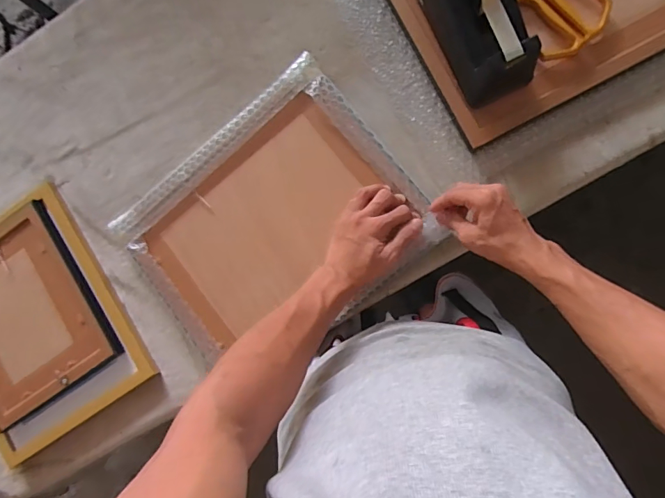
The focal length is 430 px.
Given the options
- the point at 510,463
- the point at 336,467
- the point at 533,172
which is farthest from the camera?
the point at 533,172

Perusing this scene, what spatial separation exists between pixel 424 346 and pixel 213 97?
0.439m

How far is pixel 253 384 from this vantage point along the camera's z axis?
32.9cm

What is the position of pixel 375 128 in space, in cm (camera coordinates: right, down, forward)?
(5.6, -15.8, 56.0)

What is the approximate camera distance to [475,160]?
1.792 feet

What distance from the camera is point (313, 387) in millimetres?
445

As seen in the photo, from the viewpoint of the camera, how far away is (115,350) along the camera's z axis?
60.1 cm

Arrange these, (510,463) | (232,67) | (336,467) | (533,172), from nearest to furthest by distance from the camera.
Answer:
(510,463) → (336,467) → (533,172) → (232,67)

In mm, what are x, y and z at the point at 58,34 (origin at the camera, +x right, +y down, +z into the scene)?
(-409, -321, 640)

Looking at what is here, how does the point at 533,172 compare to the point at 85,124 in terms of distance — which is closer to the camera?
the point at 533,172

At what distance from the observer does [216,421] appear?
0.949ft

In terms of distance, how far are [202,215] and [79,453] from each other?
15.21 inches

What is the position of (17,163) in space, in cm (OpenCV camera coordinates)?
(-48.1, -13.2, 65.5)

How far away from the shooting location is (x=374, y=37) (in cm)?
57.3

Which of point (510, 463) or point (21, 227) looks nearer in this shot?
point (510, 463)

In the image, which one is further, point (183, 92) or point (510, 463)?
point (183, 92)

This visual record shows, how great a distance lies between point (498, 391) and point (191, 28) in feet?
2.020

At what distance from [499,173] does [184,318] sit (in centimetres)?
45.7

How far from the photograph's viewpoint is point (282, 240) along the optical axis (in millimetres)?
574

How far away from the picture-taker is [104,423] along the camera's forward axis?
606 millimetres

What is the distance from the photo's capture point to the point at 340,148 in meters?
0.559

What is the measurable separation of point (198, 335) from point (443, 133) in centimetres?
42.0

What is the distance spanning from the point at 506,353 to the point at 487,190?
16.8 cm
